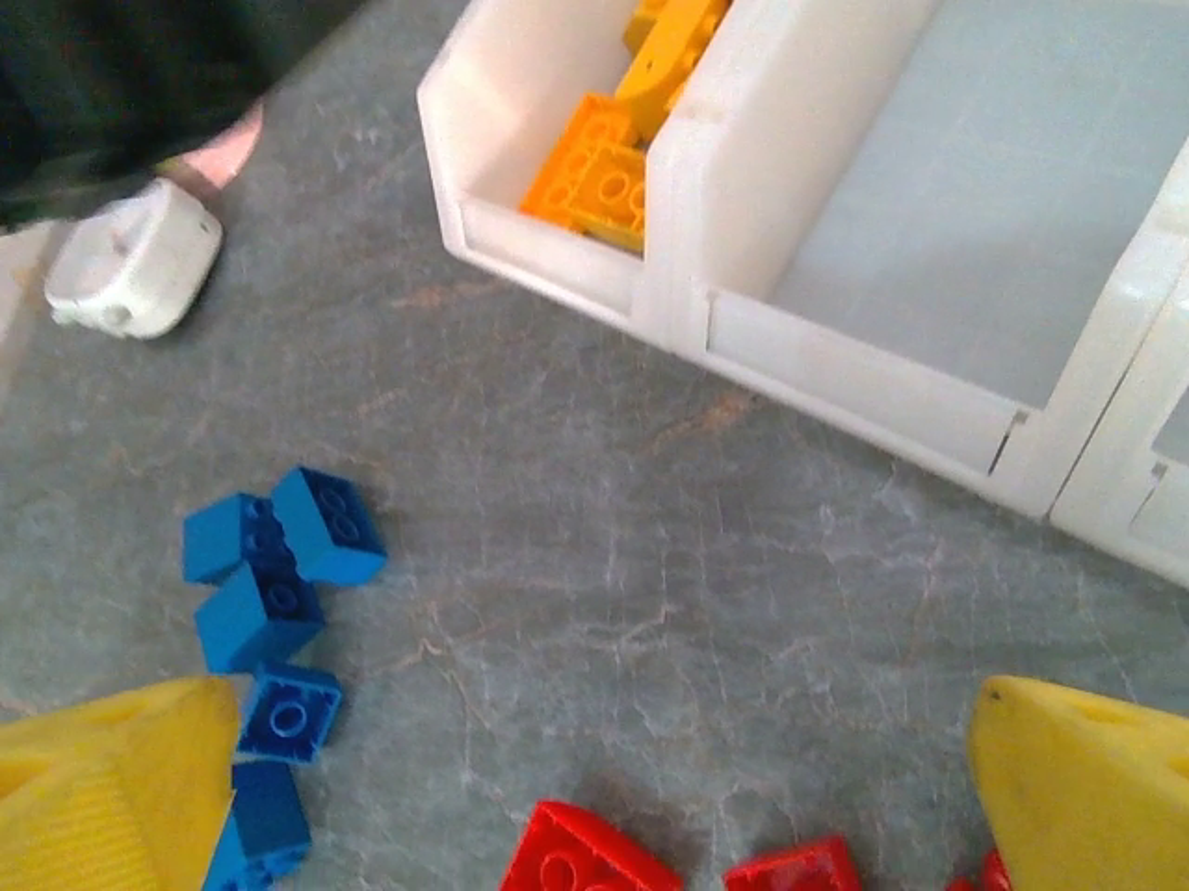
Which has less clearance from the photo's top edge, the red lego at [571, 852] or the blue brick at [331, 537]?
the blue brick
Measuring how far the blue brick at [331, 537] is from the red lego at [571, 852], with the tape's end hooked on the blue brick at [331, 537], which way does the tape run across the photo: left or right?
right
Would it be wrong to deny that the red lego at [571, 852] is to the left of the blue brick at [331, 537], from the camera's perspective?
no
